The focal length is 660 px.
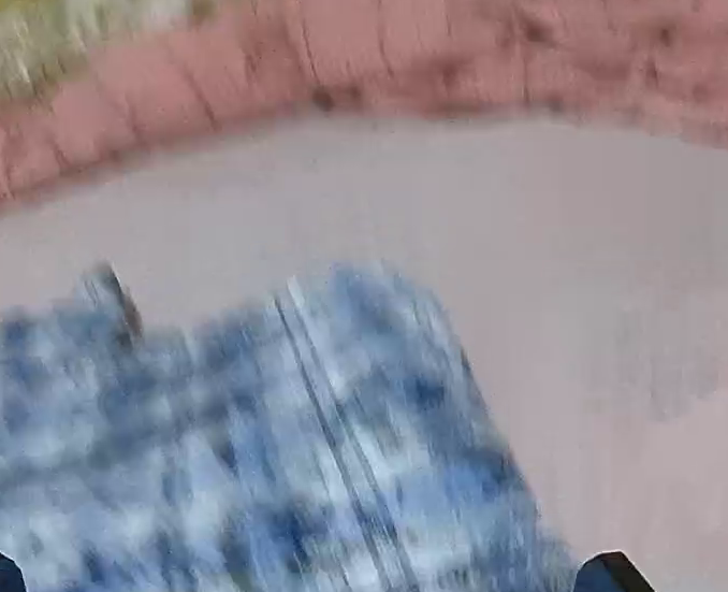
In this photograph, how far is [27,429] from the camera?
27.0 centimetres

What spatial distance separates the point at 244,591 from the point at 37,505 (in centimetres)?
10.0

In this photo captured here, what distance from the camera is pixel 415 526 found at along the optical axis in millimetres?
153

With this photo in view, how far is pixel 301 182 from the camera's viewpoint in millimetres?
600

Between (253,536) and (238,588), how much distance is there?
1.6 cm

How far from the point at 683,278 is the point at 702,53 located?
1.335 ft

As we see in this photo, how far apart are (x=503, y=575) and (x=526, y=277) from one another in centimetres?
22.5

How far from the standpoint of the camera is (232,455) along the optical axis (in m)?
0.19

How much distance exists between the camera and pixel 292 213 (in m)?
0.53

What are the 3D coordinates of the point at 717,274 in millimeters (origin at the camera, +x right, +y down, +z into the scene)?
(186, -15, 312)

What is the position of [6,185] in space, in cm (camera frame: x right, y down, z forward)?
(-50.0, -16.8, 83.1)

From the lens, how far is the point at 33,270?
1.768 ft

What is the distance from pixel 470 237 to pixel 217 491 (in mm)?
275

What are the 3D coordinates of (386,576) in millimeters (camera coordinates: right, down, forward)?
(6, 65, 144)

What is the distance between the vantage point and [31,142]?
85.7 centimetres

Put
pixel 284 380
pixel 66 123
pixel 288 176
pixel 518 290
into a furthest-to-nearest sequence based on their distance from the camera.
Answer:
pixel 66 123 → pixel 288 176 → pixel 518 290 → pixel 284 380

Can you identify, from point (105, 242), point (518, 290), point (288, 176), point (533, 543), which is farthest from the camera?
point (288, 176)

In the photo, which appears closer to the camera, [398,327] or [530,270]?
[398,327]

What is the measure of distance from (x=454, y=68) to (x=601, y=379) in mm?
593

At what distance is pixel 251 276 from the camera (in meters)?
0.42

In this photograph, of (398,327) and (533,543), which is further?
(398,327)

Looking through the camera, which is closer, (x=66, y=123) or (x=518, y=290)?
(x=518, y=290)

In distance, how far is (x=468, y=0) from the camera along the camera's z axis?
2.528ft
